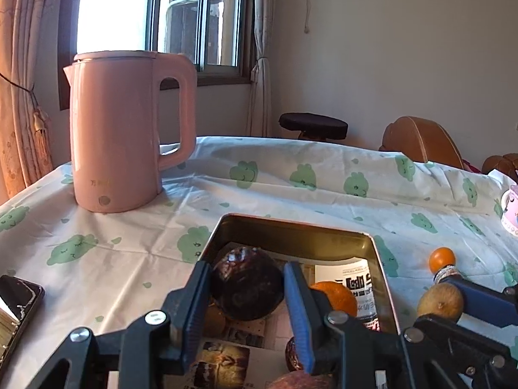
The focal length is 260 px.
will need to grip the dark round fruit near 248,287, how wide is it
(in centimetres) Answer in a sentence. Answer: Width-wise, the dark round fruit near 248,287 comes in at 3 cm.
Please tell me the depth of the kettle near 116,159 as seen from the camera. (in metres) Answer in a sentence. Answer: From where the picture was taken, the kettle near 116,159 is about 0.30 m away.
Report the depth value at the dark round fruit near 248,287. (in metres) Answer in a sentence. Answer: From where the picture was taken, the dark round fruit near 248,287 is about 0.11 m away.
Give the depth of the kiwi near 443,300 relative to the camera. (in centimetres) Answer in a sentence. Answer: Seen from the camera, the kiwi near 443,300 lies at a depth of 9 cm.
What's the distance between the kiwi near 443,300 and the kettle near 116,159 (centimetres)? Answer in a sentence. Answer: A string stretched from the kiwi near 443,300 to the kettle near 116,159 would measure 35 cm.
